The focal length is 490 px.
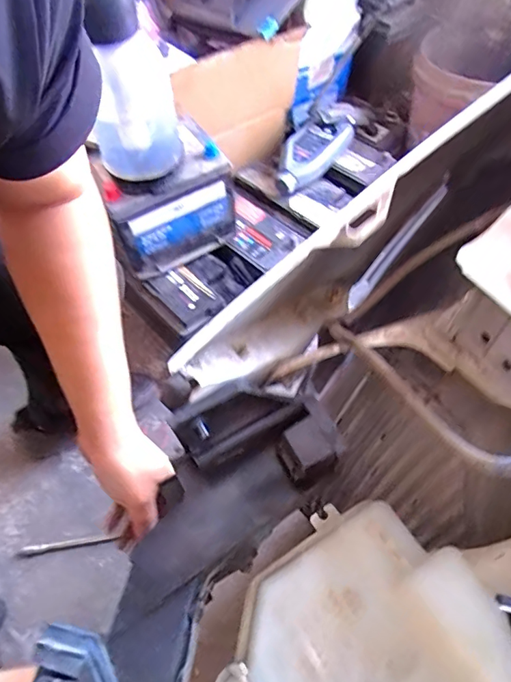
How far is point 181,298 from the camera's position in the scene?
2.968 ft

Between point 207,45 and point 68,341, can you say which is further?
point 207,45

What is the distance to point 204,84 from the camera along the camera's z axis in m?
0.957

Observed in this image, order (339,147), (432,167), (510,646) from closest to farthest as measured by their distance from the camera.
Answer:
(510,646) → (432,167) → (339,147)

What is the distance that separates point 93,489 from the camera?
0.905 meters

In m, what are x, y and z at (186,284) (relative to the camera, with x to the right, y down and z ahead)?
(-0.130, -0.107, 0.924)

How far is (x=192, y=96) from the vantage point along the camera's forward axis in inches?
38.06

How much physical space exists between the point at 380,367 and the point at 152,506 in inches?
10.60

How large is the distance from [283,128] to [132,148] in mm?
494

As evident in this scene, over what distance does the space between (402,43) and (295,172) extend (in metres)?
0.382

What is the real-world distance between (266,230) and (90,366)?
626 millimetres

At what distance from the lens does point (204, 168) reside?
821mm

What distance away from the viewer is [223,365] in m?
0.289

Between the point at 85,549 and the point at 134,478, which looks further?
the point at 85,549

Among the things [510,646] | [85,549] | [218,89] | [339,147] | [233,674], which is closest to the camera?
[510,646]

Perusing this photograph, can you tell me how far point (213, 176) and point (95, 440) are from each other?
54.8 cm

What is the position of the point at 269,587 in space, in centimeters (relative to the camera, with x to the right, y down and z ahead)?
(0.9, 15.7, 31.0)

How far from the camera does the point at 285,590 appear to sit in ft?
1.013

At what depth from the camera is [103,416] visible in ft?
1.416

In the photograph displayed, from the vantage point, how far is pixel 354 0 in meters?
1.050

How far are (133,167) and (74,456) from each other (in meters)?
0.544

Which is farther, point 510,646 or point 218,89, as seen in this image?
point 218,89

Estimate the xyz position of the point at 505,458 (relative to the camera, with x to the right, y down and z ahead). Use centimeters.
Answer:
(11.4, 5.4, 22.2)
